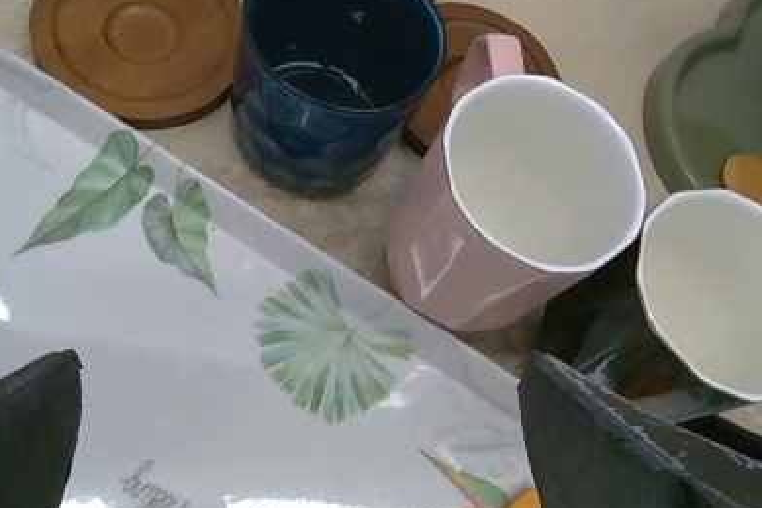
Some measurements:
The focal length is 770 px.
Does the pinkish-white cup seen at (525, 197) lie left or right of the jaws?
right
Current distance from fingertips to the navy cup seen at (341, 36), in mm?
259
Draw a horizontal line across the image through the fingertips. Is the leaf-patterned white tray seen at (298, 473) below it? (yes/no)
yes
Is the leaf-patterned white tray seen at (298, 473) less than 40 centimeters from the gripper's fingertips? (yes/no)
yes
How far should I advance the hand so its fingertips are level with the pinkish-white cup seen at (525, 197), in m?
0.150
